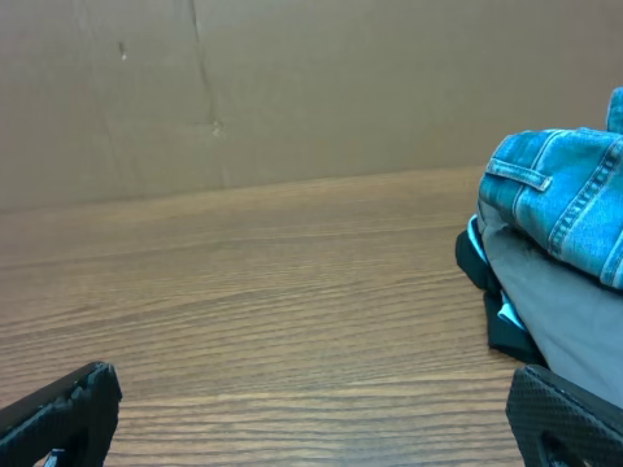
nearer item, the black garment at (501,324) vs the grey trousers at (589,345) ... The grey trousers
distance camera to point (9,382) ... 13.3 inches
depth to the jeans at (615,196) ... 11.2 inches
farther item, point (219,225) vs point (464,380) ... Point (219,225)
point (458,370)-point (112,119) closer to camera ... Point (458,370)
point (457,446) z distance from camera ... 10.1 inches
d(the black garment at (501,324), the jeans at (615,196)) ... 4.7 inches
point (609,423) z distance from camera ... 2.6 inches
